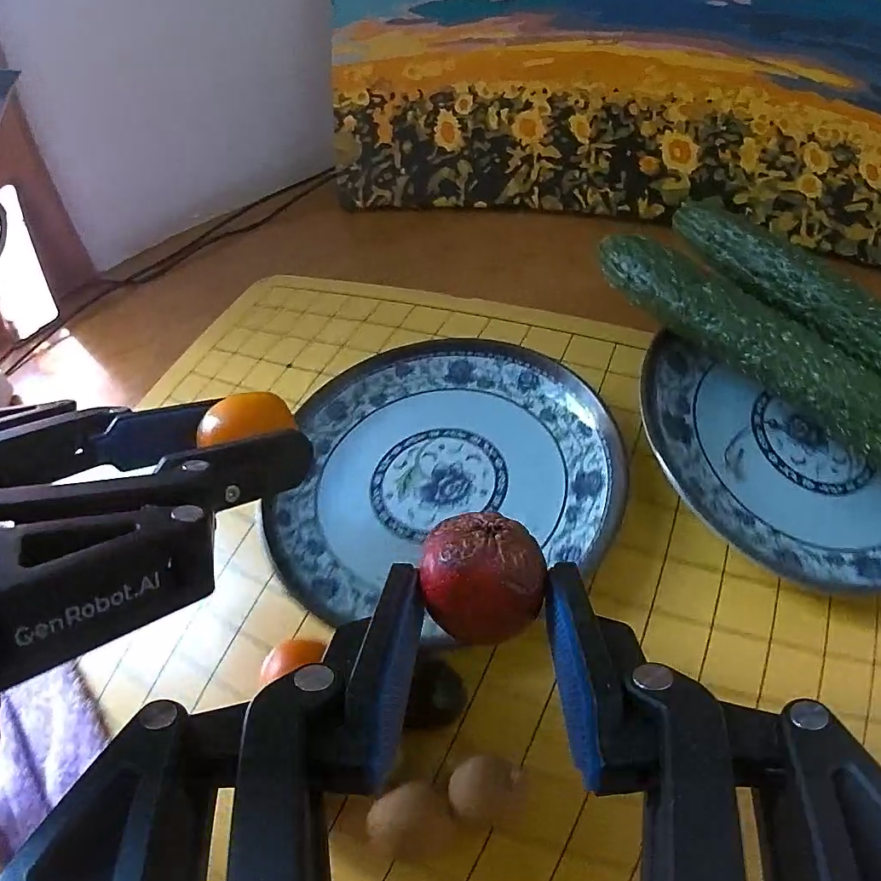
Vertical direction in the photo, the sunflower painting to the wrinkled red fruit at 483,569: down.
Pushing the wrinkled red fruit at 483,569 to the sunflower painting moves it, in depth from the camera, farther
